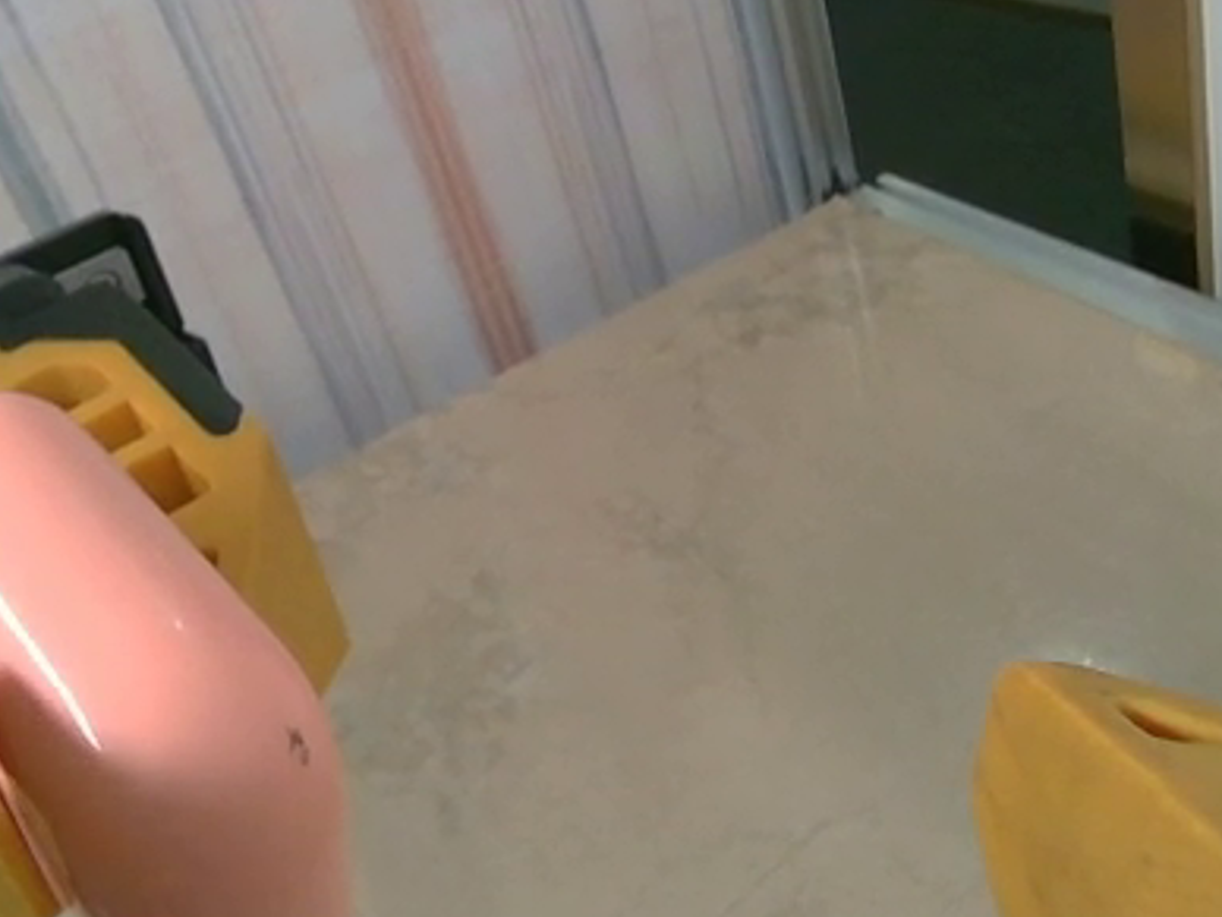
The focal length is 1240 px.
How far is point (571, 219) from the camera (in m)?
0.822
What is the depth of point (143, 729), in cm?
8.8
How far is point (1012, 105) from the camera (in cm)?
260.0
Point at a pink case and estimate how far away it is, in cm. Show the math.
Location: (162, 742)
Edge pixels: (6, 785), (259, 625)
Apparent span = √((259 − 6)² + (785 − 625)²) = 299 px
Actual span ≈ 2.3 cm
Distance from the camera = focal length × actual span ÷ apparent span = 1240 × 2.3 ÷ 299 = 9.5 cm
